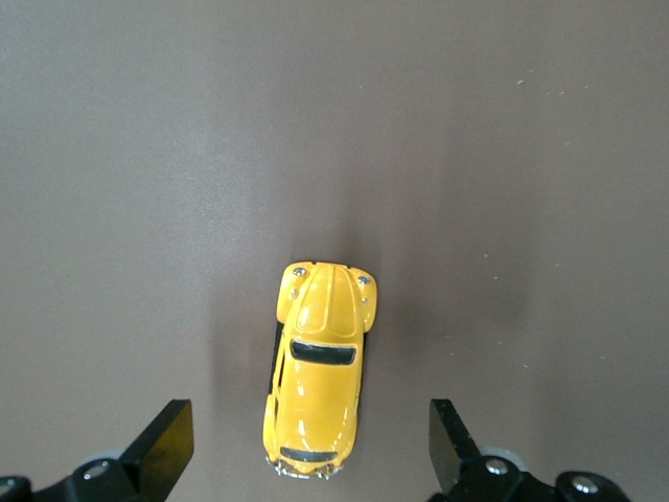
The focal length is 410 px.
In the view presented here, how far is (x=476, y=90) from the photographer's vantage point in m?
0.207

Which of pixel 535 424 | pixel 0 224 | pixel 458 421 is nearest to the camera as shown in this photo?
pixel 458 421

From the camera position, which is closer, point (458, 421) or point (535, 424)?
point (458, 421)

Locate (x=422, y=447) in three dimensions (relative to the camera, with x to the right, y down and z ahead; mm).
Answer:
(47, 106, 222)

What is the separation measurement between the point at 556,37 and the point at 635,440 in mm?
228

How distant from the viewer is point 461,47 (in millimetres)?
205

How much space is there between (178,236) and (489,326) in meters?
0.170

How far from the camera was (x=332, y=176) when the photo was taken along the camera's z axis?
206mm

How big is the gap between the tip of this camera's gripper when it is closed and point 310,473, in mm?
55

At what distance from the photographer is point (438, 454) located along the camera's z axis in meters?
0.135

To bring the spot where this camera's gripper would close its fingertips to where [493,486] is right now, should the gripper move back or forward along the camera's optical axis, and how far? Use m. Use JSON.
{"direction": "back", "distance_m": 0.067}

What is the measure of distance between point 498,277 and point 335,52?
0.471 feet

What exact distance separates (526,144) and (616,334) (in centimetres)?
11.7

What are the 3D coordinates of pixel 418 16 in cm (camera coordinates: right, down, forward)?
(4.1, -12.0, 20.2)

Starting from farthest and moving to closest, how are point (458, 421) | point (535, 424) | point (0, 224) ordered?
point (535, 424) → point (0, 224) → point (458, 421)

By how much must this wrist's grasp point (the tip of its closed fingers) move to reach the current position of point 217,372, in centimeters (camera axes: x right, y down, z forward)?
(-5.2, -0.1, 4.7)

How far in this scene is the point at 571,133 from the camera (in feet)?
0.698

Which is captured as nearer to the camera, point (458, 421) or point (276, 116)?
point (458, 421)

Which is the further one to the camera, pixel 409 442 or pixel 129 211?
pixel 409 442

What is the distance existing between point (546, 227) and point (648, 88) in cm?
9.1

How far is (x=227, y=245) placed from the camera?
0.674 feet

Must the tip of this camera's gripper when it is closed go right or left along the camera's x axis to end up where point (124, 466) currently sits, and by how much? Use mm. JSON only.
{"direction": "left", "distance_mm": 49}

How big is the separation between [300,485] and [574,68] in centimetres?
26.6

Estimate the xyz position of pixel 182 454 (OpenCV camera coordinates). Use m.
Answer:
(-0.055, 0.070, 0.141)

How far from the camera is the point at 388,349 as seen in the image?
0.216m

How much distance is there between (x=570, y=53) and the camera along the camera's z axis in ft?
0.686

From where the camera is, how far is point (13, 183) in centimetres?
19.6
